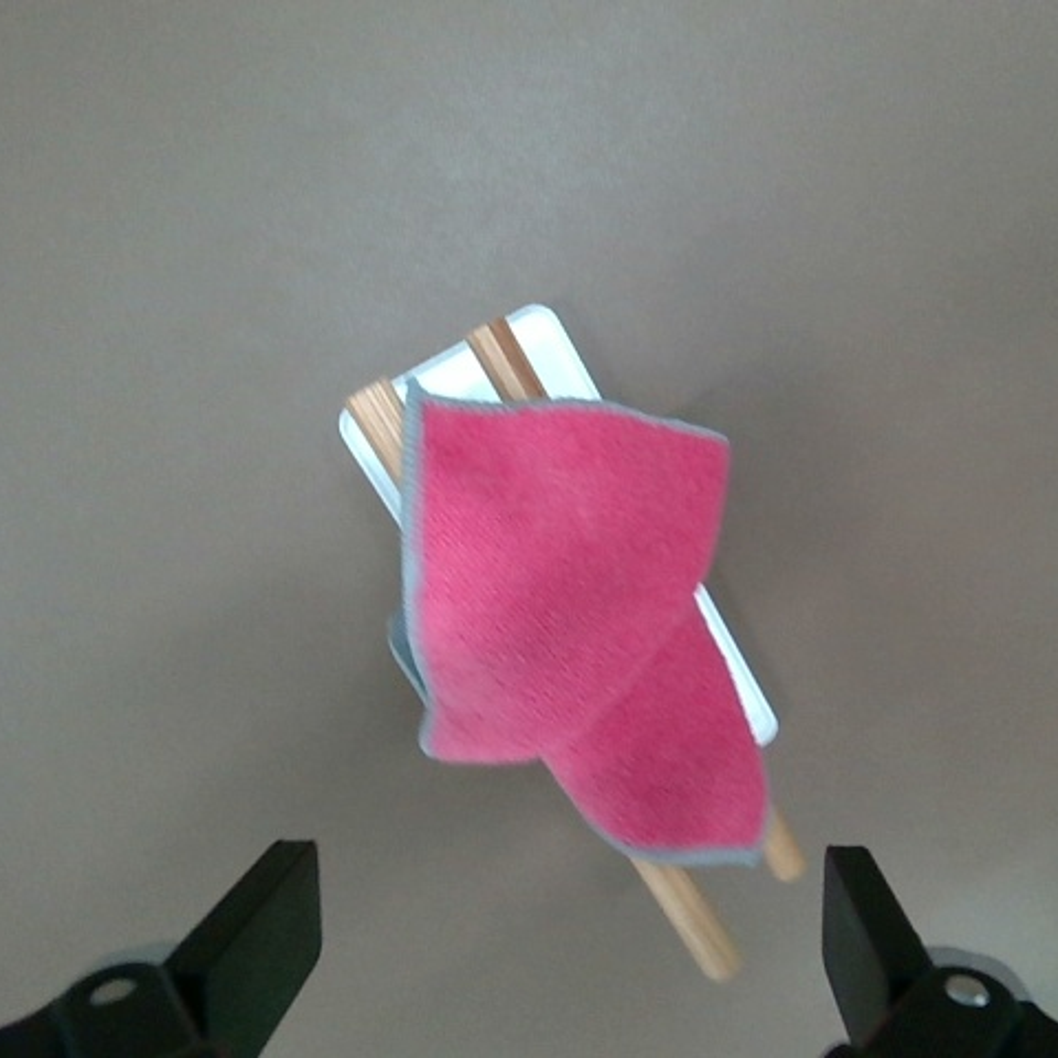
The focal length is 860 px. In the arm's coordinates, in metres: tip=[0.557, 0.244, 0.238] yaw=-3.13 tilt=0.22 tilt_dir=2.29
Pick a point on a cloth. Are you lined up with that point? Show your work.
Cloth: at (567, 620)
Spot straight below the gripper: (547, 663)
Offset right in the image ~ 0.007 m
Offset up in the image ~ 0.012 m
Image right, in the arm's axes = (cos(yaw), sin(yaw)) = (cos(-3.13), sin(-3.13)) = (-1.000, -0.012)
Image up, in the arm's axes = (-sin(yaw), cos(yaw)) = (0.012, -1.000)
Move = offset right * image right + offset up * image up = 0.007 * (-1.000, -0.012) + 0.012 * (0.012, -1.000) = (-0.007, -0.012) m
New position = tip + move = (0.557, 0.244) + (-0.007, -0.012) = (0.550, 0.232) m
Distance to move = sqrt((-0.007)**2 + (-0.012)**2) = 0.014 m
Lined up (within 0.02 m)? 0.014 < 0.02, so yes
